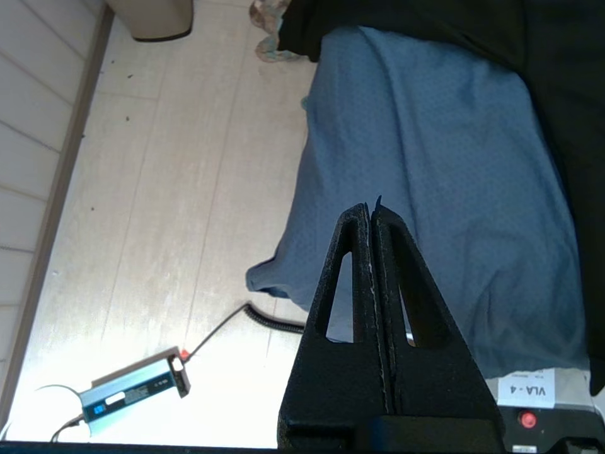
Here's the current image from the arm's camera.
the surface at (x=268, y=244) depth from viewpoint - 1087 millimeters.
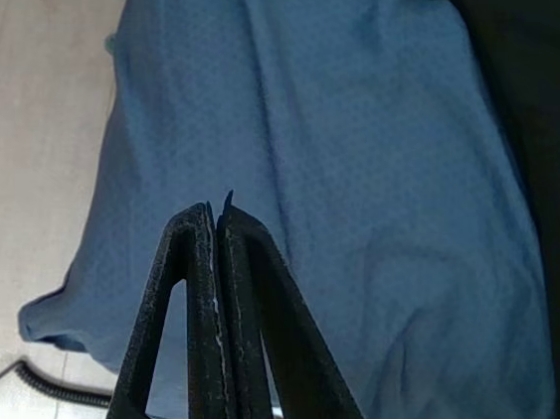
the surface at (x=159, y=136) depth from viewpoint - 485 millimeters.
